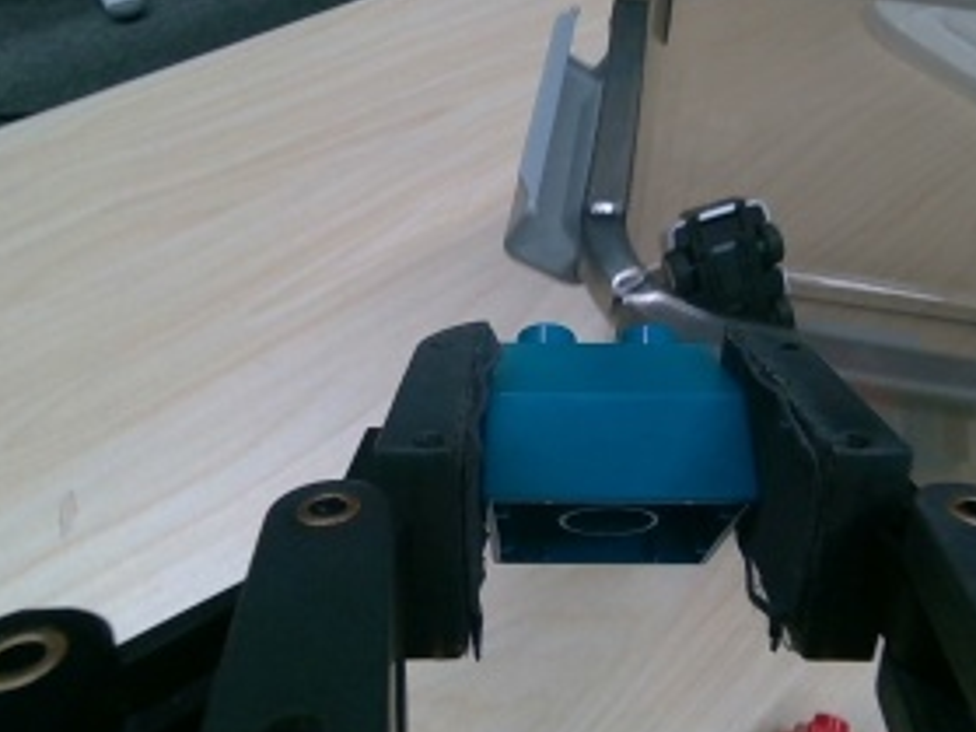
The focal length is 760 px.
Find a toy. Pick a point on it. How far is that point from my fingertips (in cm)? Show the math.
Where the fingertips would meet: at (610, 394), depth ≈ 11.2 cm
Toy: at (725, 253), depth ≈ 27.9 cm
Forward = object depth - fingertip depth = 27.9 - 11.2 = 16.7 cm
Right of the fingertips ≈ 5.8 cm
Down from the fingertips ≈ -4.1 cm
Distance = sqrt(forward^2 + right^2 + down^2) = sqrt(16.7^2 + 5.8^2 + (-4.1)^2) = 18.1 cm
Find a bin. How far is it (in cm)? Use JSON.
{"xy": [921, 229], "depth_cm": 34.0}
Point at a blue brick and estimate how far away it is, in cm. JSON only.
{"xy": [613, 443], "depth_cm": 9.3}
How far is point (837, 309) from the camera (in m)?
0.327
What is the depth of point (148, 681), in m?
0.064
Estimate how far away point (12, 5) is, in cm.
147.7
